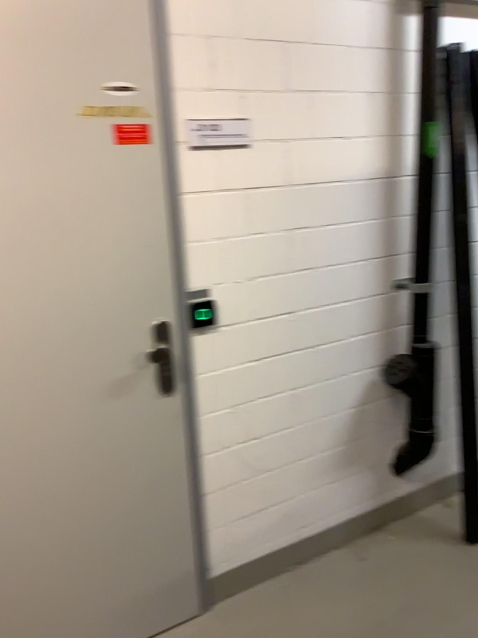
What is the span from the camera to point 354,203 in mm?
2069

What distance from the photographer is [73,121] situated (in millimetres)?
1529

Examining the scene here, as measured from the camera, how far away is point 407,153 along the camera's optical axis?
7.03ft

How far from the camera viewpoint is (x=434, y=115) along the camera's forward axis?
2.11 m

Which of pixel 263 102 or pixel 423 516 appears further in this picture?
pixel 423 516

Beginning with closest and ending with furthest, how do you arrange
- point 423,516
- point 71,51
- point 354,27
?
point 71,51, point 354,27, point 423,516

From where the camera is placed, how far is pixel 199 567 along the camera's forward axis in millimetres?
2036

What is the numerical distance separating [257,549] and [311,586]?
0.82 feet

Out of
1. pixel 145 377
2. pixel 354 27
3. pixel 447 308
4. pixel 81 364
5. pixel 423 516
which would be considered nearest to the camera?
pixel 81 364

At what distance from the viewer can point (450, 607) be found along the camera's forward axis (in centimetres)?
204

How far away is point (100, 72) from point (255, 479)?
4.72 ft

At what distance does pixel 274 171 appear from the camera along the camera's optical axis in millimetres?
1882

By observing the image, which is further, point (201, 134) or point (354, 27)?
point (354, 27)

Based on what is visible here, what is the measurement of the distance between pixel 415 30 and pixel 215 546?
6.49 feet

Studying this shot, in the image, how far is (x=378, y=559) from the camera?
7.57 ft

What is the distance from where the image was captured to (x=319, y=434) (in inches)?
87.0

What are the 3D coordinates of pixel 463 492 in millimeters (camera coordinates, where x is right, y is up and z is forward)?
(908, -702, 2313)

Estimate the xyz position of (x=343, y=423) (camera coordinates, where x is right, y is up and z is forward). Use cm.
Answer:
(41, -41, 226)

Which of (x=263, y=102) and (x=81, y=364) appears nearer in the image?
(x=81, y=364)

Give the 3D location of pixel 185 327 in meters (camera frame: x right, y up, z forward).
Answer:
(-0.17, -0.03, 1.83)

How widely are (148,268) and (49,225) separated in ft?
1.02

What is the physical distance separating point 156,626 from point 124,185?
1.49m

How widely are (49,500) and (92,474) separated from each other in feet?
0.46
